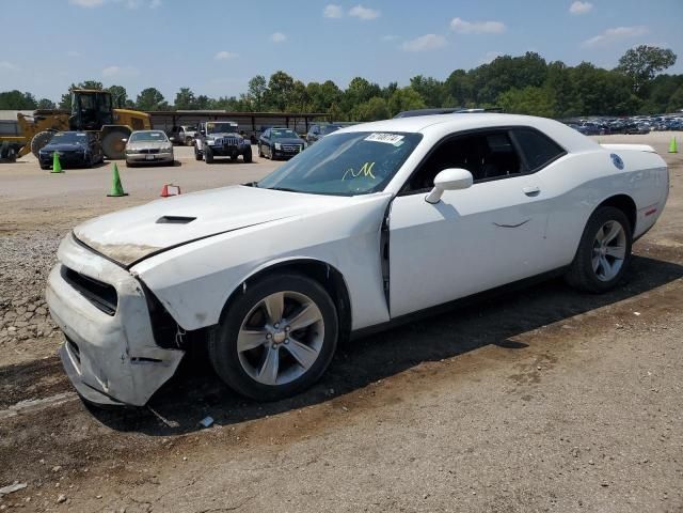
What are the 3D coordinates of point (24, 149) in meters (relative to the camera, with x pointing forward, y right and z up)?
(29.02, -16.58, 5.60)

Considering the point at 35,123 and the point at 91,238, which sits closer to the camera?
the point at 91,238

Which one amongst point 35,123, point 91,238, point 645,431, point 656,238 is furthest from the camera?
point 35,123

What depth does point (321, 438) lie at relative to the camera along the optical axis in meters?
2.93

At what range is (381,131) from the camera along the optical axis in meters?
4.32

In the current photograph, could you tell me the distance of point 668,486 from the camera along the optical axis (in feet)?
8.04

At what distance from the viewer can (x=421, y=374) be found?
3650 millimetres

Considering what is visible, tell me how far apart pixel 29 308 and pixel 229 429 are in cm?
279

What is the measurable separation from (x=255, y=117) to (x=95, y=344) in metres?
60.2

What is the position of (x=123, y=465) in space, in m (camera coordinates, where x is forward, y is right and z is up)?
(2.75, -1.08, -1.03)

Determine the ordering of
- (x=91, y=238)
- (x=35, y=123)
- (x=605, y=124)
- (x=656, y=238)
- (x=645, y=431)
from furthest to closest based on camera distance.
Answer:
(x=605, y=124) > (x=35, y=123) > (x=656, y=238) > (x=91, y=238) > (x=645, y=431)

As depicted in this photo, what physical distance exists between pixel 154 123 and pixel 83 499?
62323mm

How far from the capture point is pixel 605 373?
3.57 m

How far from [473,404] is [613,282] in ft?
8.70

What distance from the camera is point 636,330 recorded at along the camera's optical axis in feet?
14.0

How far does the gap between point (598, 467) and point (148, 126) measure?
34.1m

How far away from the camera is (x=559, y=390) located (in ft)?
11.0

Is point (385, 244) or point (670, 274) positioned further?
point (670, 274)

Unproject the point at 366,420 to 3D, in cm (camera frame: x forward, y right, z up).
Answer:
(309, 14, -91)

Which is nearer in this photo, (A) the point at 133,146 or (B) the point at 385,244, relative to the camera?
(B) the point at 385,244

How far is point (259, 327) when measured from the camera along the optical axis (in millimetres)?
3242

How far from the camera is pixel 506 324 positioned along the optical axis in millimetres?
4453

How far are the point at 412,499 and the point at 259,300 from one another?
1316 millimetres
